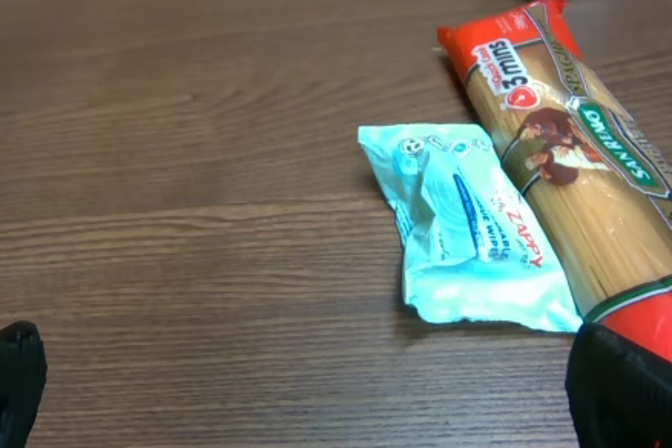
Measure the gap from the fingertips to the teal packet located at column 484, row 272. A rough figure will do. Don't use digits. One hundred sixty-seven millimetres
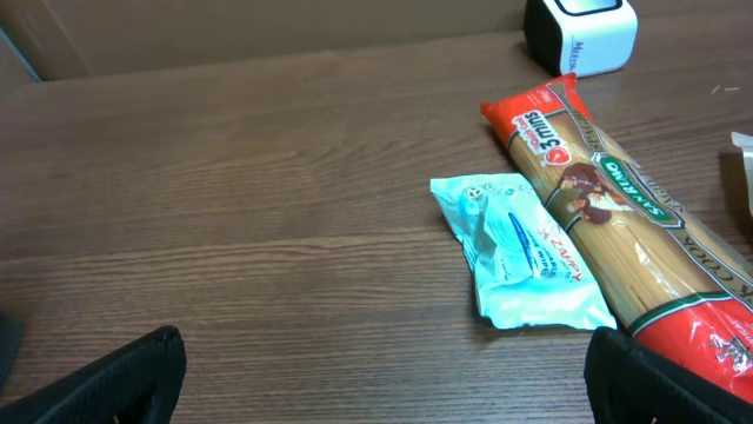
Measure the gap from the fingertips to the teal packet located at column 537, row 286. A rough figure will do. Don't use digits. One hundred seventy-one millimetres
